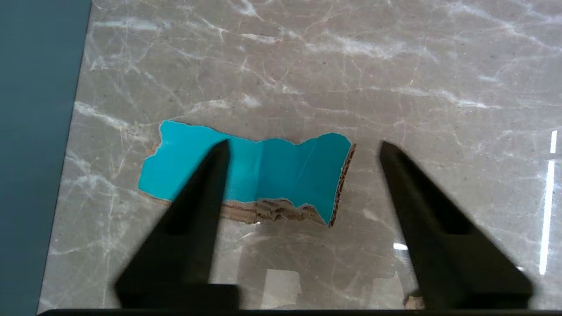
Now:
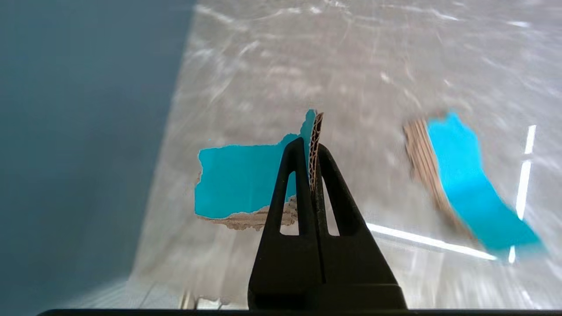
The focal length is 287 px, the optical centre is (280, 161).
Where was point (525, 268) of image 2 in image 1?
out of view
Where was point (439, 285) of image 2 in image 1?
out of view
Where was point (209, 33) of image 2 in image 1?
[90, 153]
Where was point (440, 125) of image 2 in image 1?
hidden
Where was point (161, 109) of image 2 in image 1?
[16, 292]
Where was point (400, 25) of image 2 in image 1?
[390, 120]
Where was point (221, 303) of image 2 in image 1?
out of view
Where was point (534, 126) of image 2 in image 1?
out of view
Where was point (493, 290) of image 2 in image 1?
out of view
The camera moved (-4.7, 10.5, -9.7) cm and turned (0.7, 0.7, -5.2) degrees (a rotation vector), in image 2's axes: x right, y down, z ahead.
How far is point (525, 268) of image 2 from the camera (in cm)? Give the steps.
Match in image 1: out of view, so can't triangulate
Depth by eye ≈ 21.1 cm
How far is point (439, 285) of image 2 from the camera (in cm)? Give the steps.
Match in image 1: out of view, so can't triangulate
Depth by eye ≈ 21.4 cm
